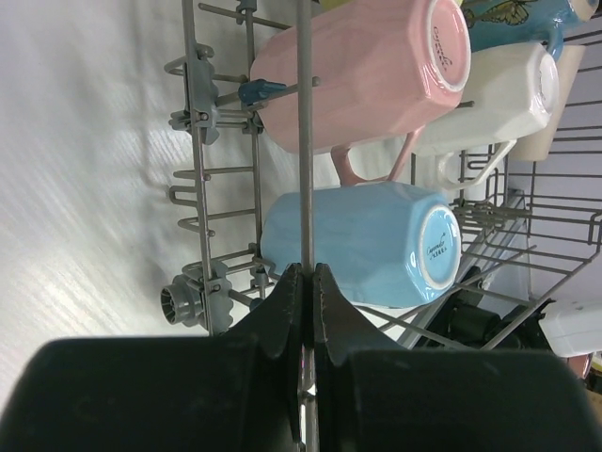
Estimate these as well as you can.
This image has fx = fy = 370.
Give me the depth of the point at (534, 76). I need it in inches. Leave out the unit.
10.7
Find the distance between the point at (572, 147) and the camera. I need it in inches. Leave out the unit.
23.7
What's the depth of the point at (259, 191) in this frame in inches? Leave out the unit.
10.1
Does the point at (442, 265) lie beyond 4 in of the camera?
Yes
Next: the point at (554, 280) or the point at (269, 252), which is closer to the camera?
point at (269, 252)
What's the distance from my viewpoint to the point at (387, 224) in inches? Leave out the unit.
7.5
